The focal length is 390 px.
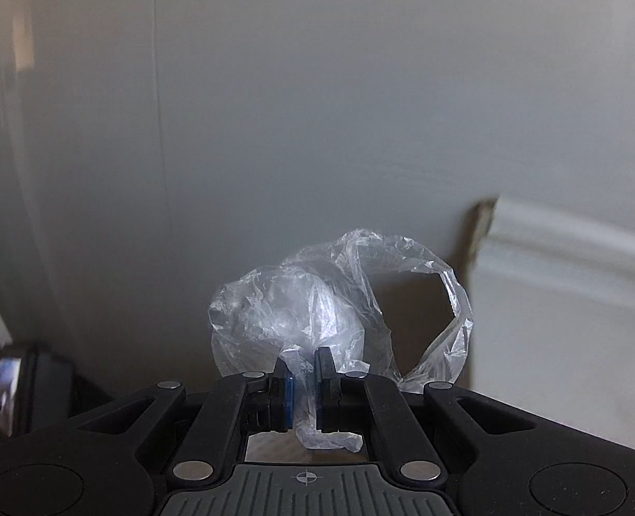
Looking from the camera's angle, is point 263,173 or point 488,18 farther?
point 263,173

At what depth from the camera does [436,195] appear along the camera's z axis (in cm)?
31.9

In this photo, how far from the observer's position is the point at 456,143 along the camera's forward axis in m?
0.29

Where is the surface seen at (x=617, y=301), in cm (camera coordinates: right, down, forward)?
(27.9, 4.0, 28.0)

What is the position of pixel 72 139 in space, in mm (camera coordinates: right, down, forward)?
(-302, -148, 394)

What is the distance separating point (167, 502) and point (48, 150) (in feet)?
1.75

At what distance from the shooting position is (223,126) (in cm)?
34.2

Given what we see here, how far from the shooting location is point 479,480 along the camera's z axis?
5.1cm

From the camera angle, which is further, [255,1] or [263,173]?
[263,173]

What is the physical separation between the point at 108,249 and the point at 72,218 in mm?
75

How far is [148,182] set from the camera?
40.1 centimetres

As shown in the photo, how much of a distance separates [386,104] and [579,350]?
0.24m

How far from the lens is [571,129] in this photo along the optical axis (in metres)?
0.25

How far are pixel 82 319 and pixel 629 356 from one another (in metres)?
0.78

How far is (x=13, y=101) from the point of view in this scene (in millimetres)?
391

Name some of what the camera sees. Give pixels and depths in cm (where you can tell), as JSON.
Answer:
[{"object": "clear plastic bag", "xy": [333, 305]}, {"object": "grey wall", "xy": [307, 87], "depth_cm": 30.2}]

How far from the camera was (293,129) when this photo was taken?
0.33m

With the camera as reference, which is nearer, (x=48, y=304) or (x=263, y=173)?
(x=263, y=173)
